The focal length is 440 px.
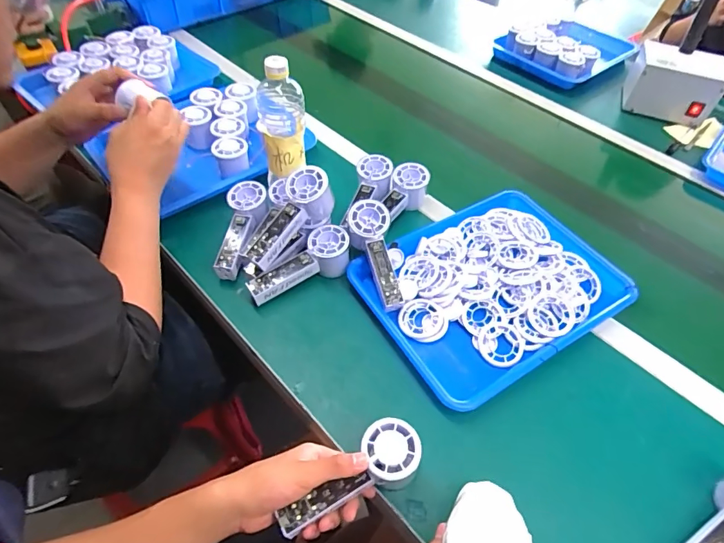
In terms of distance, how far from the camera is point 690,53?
965 mm

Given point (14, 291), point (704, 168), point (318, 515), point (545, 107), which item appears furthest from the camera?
point (545, 107)

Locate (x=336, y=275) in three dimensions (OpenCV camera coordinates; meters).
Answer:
(-0.037, 0.006, 0.638)

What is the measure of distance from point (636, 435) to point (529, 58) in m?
0.86

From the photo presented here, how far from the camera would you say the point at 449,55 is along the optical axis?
1.08m

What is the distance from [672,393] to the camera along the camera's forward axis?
543 millimetres

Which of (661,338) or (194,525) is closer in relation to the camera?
(194,525)

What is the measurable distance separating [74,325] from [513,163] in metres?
0.76

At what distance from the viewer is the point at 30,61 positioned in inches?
34.41

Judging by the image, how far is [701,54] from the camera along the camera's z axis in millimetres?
968

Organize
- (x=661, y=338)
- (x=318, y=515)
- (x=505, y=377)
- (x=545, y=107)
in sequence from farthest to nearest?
(x=545, y=107), (x=661, y=338), (x=505, y=377), (x=318, y=515)

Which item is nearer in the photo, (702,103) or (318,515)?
(318,515)

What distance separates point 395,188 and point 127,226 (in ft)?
1.25

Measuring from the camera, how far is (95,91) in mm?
633

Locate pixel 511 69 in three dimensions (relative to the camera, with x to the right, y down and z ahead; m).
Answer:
(0.359, -0.486, 1.065)

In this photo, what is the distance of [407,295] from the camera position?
0.60 metres

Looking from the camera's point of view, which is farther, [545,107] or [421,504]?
[545,107]

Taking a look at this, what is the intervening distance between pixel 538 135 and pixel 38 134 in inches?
41.73

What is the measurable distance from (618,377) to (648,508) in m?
0.15

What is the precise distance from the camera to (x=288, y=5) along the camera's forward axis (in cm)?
123.5

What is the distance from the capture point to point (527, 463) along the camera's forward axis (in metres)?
0.50

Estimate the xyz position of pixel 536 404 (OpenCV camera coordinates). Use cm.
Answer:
(21.1, 16.2, 53.7)

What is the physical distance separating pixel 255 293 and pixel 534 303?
1.220ft
